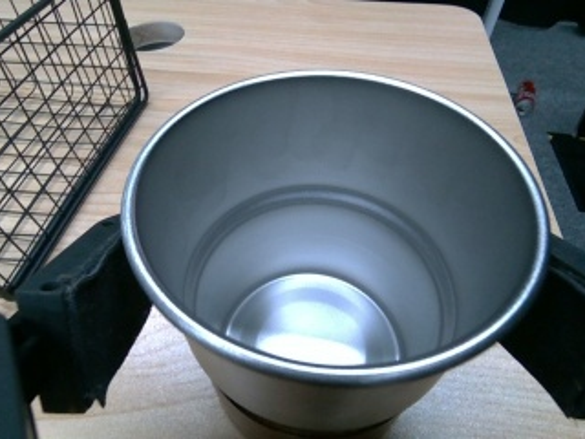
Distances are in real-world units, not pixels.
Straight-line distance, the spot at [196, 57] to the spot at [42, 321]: 0.254 m.
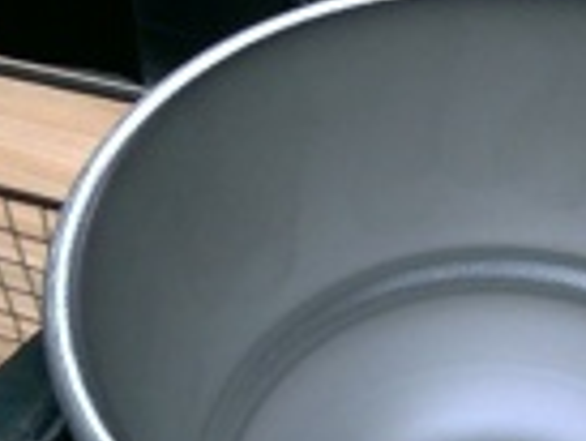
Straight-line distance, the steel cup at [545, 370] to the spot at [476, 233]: 0.022 m.
